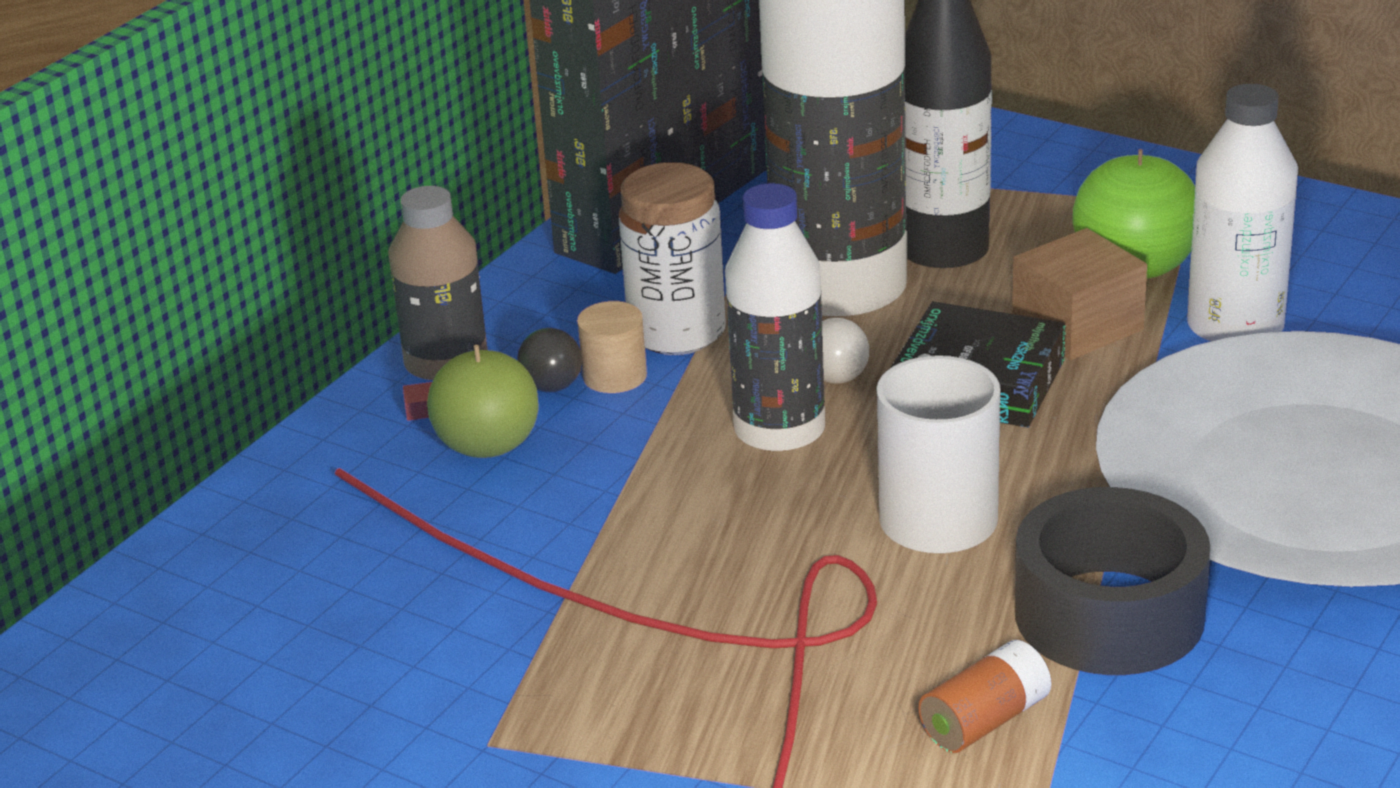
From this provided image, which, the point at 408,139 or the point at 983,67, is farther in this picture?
the point at 408,139

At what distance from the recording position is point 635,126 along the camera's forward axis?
163.4 cm

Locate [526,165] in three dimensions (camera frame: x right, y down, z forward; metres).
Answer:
(-0.146, -0.192, 2.120)

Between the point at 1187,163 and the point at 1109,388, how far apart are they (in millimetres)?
296

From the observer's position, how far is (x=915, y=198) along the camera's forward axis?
1.629 metres

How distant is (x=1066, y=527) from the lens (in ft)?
4.416

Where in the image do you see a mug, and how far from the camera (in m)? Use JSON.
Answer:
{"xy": [938, 457], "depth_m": 1.356}

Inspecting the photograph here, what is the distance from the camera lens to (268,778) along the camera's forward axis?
1265mm

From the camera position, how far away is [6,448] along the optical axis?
167.9cm

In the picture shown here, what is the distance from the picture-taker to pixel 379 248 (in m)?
1.974

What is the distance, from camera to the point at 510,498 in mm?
1458

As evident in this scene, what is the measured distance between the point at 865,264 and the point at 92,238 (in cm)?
52.5

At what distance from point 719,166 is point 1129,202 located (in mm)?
298

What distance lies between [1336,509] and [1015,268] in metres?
0.269

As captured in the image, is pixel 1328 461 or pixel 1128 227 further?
pixel 1128 227

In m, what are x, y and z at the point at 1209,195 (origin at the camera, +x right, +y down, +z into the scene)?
(0.305, -0.119, 1.511)

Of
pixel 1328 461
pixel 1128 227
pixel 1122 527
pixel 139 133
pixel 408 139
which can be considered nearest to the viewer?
pixel 1122 527

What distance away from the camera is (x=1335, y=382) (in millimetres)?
1497
